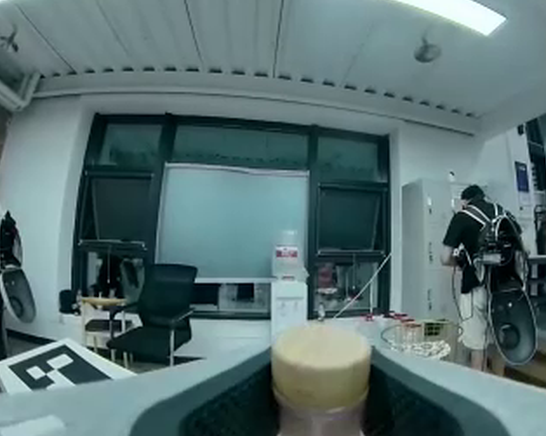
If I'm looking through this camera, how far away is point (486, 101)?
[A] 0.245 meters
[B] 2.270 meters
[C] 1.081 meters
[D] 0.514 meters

[B] 2.270 meters

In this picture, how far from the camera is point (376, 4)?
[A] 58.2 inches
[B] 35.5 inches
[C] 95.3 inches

[A] 58.2 inches

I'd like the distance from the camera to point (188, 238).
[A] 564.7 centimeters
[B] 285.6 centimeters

[B] 285.6 centimeters

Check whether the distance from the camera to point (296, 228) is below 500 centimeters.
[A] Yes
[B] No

[A] Yes

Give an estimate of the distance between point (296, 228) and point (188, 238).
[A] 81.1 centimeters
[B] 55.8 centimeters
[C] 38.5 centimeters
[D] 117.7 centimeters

[D] 117.7 centimeters

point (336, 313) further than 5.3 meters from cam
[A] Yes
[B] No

[B] No

